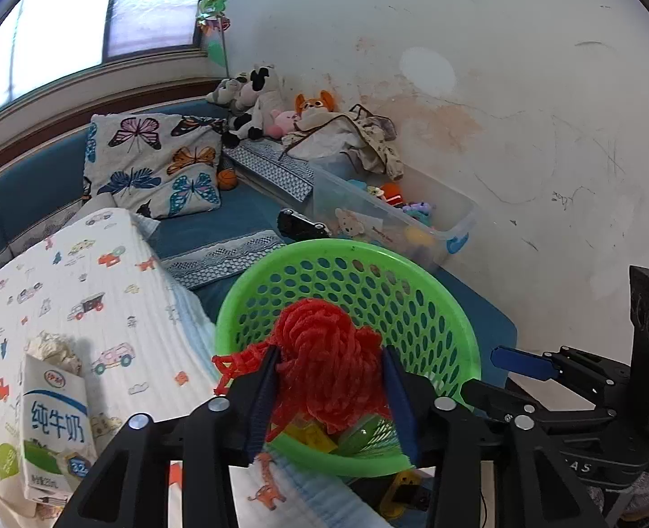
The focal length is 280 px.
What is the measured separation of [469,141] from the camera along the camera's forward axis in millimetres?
668

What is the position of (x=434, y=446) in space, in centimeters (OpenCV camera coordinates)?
(3.0, 4.9, 6.0)

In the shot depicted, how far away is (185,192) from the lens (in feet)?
2.934

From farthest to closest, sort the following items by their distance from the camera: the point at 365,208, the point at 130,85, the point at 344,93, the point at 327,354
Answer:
the point at 130,85
the point at 344,93
the point at 365,208
the point at 327,354

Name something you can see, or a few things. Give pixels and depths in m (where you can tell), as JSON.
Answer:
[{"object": "crumpled tissue", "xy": [56, 348]}, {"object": "green perforated basket", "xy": [421, 287], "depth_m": 0.335}, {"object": "milk carton", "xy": [53, 422]}, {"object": "car-print quilt", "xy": [105, 292], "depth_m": 0.250}]

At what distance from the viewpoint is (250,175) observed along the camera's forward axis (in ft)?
3.504

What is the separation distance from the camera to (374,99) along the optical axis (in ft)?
2.699

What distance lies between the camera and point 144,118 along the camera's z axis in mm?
789

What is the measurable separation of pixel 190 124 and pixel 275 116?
13.83 inches

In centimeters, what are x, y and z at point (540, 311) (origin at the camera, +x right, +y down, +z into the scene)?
(67.8, 13.6, 66.9)

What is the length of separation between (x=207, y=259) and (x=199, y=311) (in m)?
0.526

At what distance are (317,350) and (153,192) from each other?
994 mm

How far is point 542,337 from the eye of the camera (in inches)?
26.79

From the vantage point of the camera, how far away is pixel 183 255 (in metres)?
0.753

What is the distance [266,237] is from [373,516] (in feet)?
2.615

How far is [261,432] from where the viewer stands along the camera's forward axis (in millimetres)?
75

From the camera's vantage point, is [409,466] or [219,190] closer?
[409,466]
